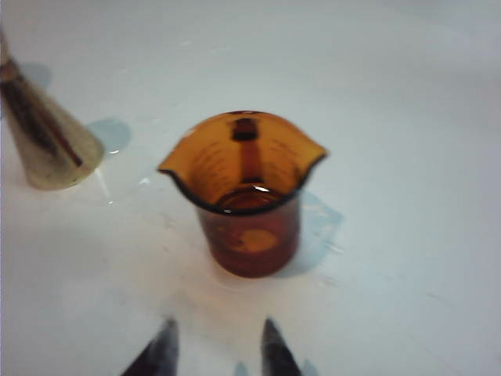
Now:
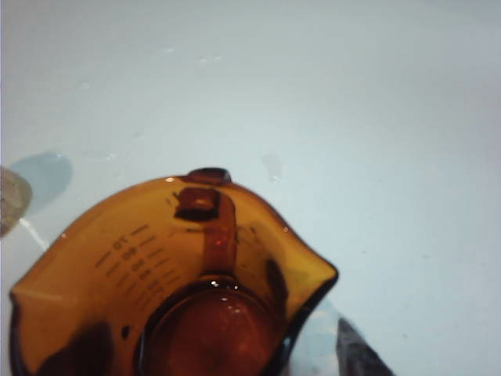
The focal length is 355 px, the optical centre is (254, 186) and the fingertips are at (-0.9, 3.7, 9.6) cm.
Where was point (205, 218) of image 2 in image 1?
[247, 138]
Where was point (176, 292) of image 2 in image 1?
[228, 193]
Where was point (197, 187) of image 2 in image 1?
[243, 118]
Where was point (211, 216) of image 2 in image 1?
[251, 137]
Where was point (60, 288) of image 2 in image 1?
[182, 169]
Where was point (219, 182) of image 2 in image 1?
[255, 115]
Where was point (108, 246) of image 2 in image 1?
[200, 151]
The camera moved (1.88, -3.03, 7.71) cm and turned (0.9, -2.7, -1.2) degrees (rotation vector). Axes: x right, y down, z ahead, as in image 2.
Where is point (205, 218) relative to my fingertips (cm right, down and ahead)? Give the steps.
In image 1: (247, 138)
Lens distortion: small
Corrected for the turn = (247, 138) rotated by (-0.9, 2.7, 1.2) degrees = (265, 144)
Disparity in y = 144 - 218 = -74 px
Pixels from centre = 144 - 186 = -42 px
Depth = (focal length * move down - pixels from centre * move ahead) / disparity = (355 * (-3.03) - (-42) * 7.71) / (-74) = (-1075.65 - (-323.82)) / (-74) = -751.83 / (-74) = 10.2 cm
Right of the camera = (x - centre x) * depth / focal length = (205 - 254) * 10.2 / 355 = -1.4 cm
Down from the camera = (y - centre y) * depth / focal length = (218 - 186) * 10.2 / 355 = 0.9 cm
Offset = (right, down, depth) - fingertips = (-1.4, 0.9, 10.2) - (-0.9, 3.7, 9.6) = (-0.5, -2.8, 0.6) cm
If I closed now, would that point be between the fingertips? no
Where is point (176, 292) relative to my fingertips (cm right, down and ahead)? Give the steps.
In image 1: (228, 193)
Lens distortion: small
Corrected for the turn = (228, 193) rotated by (-0.9, 2.7, 1.2) degrees = (245, 198)
Disparity in y = 198 - 292 = -94 px
Pixels from centre = 198 - 186 = 12 px
Depth = (focal length * move down - pixels from centre * move ahead) / disparity = (355 * (-3.03) - 12 * 7.71) / (-94) = (-1075.65 - 92.52) / (-94) = -1168.17 / (-94) = 12.4 cm
Right of the camera = (x - centre x) * depth / focal length = (176 - 254) * 12.4 / 355 = -2.7 cm
Down from the camera = (y - centre y) * depth / focal length = (292 - 186) * 12.4 / 355 = 3.7 cm
Offset = (right, down, depth) - fingertips = (-2.7, 3.7, 12.4) - (-0.9, 3.7, 9.6) = (-1.8, 0.0, 2.8) cm
If I closed now, would that point be between the fingertips? no
